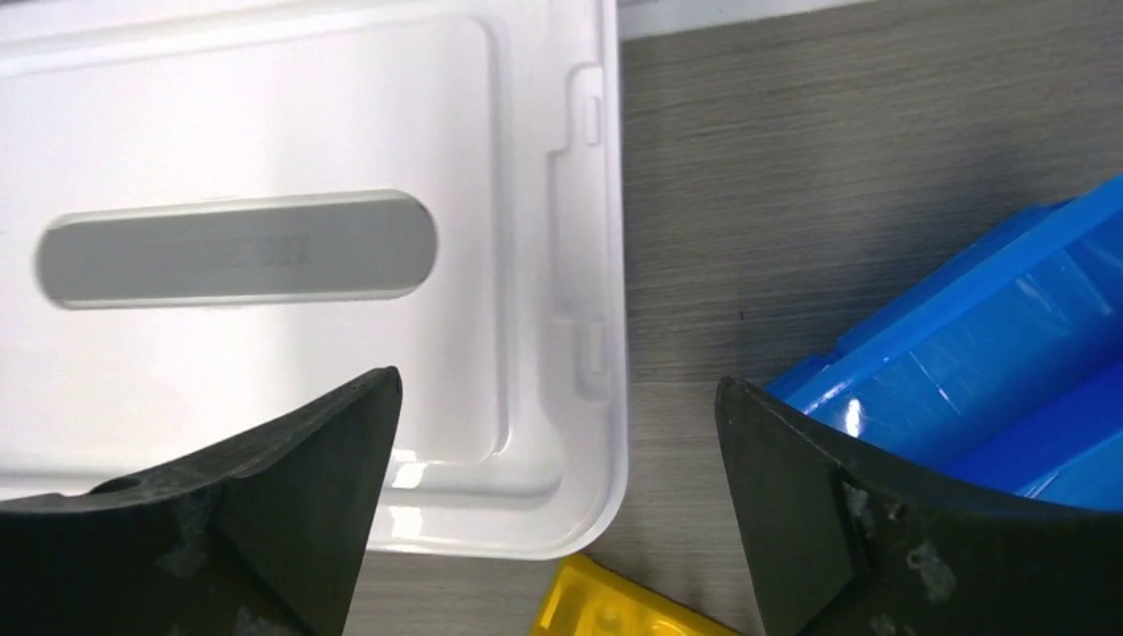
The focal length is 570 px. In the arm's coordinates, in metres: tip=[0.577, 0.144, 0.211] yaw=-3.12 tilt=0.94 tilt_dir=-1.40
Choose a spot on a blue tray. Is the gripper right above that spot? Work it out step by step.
Blue tray: at (972, 380)
Spot straight below the gripper: (579, 376)
Error right in the image ≈ 0.183 m
Error up in the image ≈ -0.008 m
Image right, in the arm's axes = (cos(yaw), sin(yaw)) = (cos(-3.12), sin(-3.12)) = (-1.000, -0.022)
Image up, in the arm's axes = (-sin(yaw), cos(yaw)) = (0.022, -1.000)
Move = error right × image right + error up × image up = 0.183 × (-1.000, -0.022) + (-0.008) × (0.022, -1.000) = (-0.183, 0.004) m
Goal = tip + move = (0.577, 0.144) + (-0.183, 0.004) = (0.394, 0.148) m
Length of the move = √((-0.183)² + 0.004²) = 0.183 m
Lined up (within 0.02 m)? 0.183 ≥ 0.02, so no
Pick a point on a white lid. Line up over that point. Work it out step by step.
White lid: at (200, 109)
Spot straight below the gripper: (579, 376)
Error right in the image ≈ -0.142 m
Error up in the image ≈ 0.097 m
Image right, in the arm's axes = (cos(yaw), sin(yaw)) = (cos(-3.12), sin(-3.12)) = (-1.000, -0.022)
Image up, in the arm's axes = (-sin(yaw), cos(yaw)) = (0.022, -1.000)
Move = error right × image right + error up × image up = -0.142 × (-1.000, -0.022) + 0.097 × (0.022, -1.000) = (0.144, -0.094) m
Goal = tip + move = (0.577, 0.144) + (0.144, -0.094) = (0.721, 0.050) m
Length of the move = √(0.144² + (-0.094)²) = 0.172 m
Lined up to begin with (within 0.02 m)? 0.172 ≥ 0.02, so no
